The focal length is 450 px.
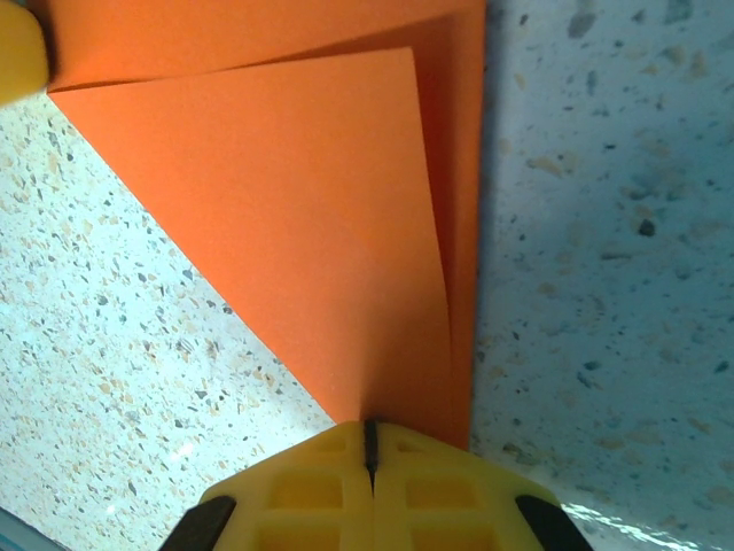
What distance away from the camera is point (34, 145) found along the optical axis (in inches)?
4.34

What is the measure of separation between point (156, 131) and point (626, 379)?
95 millimetres

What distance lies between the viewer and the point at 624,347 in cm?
6.6

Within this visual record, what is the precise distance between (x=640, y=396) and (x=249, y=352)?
0.08 metres

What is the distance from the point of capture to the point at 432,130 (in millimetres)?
65

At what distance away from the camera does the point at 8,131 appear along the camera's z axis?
113 mm

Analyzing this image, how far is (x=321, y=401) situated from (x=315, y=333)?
1.7cm

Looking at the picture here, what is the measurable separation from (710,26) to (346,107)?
0.151ft

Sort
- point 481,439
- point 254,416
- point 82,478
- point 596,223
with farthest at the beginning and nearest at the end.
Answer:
point 82,478 > point 254,416 > point 481,439 > point 596,223

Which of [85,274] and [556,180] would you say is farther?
[85,274]

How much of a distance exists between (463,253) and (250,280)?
0.149 ft

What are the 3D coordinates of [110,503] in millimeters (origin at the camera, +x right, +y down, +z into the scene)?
(-95, 82, 164)

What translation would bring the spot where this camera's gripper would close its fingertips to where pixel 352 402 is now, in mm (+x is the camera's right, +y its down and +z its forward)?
(-5, -10, -1)

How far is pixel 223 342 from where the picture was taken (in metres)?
0.10

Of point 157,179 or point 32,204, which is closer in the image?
point 157,179

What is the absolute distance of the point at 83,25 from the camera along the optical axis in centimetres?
8.8

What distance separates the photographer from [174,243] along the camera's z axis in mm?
100

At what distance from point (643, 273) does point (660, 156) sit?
0.02m

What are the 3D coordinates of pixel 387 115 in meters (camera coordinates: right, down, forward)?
(0.003, -0.025, 0.067)

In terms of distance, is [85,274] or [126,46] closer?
[126,46]

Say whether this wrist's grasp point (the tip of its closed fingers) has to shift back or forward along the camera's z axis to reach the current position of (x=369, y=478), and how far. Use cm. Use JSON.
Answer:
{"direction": "back", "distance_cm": 2.5}

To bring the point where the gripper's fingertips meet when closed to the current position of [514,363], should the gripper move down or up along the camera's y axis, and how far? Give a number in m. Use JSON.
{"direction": "up", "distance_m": 0.021}

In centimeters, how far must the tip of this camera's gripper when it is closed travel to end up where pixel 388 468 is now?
2.3

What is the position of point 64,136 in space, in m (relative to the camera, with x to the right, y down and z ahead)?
(-0.071, -0.034, 0.104)

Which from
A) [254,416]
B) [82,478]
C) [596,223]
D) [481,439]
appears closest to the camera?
[596,223]

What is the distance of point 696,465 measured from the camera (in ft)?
0.22

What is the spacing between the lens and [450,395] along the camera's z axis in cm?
8.0
